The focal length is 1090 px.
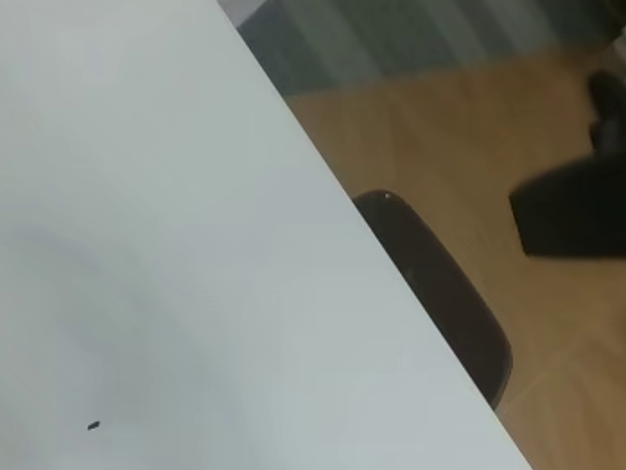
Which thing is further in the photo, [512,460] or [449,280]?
[449,280]

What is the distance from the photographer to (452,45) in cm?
292.9

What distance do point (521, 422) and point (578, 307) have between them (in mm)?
573

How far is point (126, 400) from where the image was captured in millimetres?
491

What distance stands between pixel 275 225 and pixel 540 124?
98.92 inches

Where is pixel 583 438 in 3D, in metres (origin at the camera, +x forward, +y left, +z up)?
(2.454, -0.613, -0.461)

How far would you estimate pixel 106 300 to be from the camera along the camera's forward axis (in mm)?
516

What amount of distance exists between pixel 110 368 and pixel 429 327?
0.804ft

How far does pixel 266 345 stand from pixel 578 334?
2.240 meters

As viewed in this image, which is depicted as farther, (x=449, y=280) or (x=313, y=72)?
(x=313, y=72)

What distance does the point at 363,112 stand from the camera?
2447 millimetres

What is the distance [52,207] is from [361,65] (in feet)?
6.840

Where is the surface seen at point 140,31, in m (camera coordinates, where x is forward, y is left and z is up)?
(0.647, 0.101, 0.118)

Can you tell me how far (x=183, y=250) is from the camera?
1.868 feet

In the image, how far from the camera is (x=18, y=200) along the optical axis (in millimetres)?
514

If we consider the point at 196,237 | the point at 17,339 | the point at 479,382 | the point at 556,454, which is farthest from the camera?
the point at 556,454

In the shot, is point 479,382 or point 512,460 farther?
point 479,382

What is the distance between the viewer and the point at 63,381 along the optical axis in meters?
0.474

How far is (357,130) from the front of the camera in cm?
239.5

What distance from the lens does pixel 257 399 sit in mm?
545

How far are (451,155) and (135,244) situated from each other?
2112 millimetres

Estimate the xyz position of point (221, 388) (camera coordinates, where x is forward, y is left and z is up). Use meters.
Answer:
(0.533, 0.045, -0.076)

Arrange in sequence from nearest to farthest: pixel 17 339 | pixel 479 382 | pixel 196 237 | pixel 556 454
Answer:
1. pixel 17 339
2. pixel 196 237
3. pixel 479 382
4. pixel 556 454
